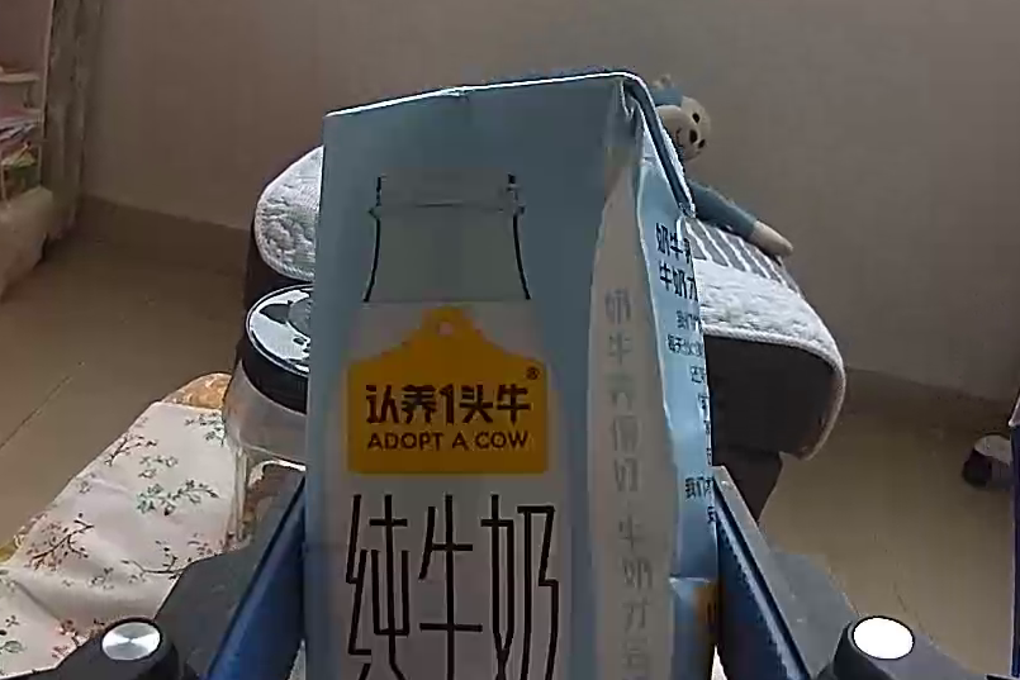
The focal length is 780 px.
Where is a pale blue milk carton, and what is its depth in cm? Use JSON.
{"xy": [506, 427], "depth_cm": 9.9}
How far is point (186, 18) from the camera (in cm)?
116.3
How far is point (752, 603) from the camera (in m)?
0.086
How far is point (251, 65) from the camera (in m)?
1.195
